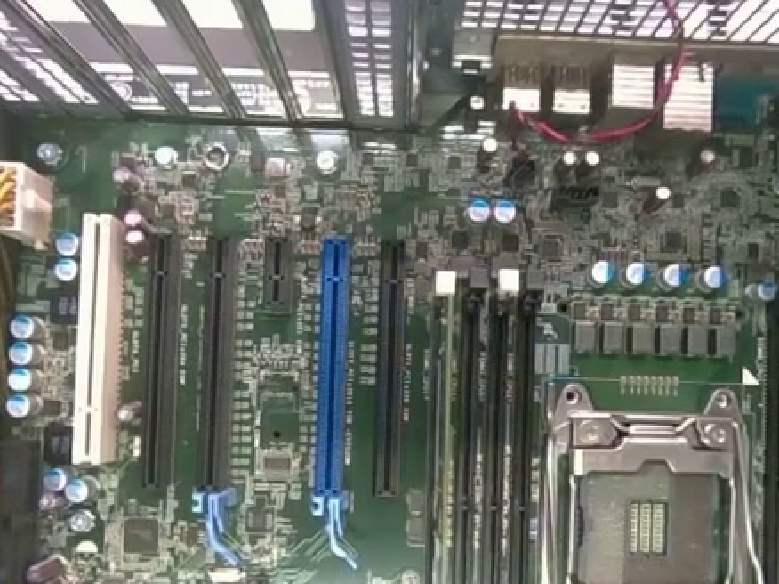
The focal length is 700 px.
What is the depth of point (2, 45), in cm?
19.9
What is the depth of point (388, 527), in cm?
25.2
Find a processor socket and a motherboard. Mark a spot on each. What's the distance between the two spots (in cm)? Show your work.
Processor socket: pixel (648, 549), depth ≈ 25.2 cm
Motherboard: pixel (337, 380), depth ≈ 24.6 cm
Gap in the image plane ≈ 12.7 cm
Depth gap = 25.2 − 24.6 = 0.6 cm
Straight-line distance = √(gap in the image plane² + depth gap²) = √(12.7² + 0.6²) = 12.7 cm
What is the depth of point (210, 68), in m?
0.21
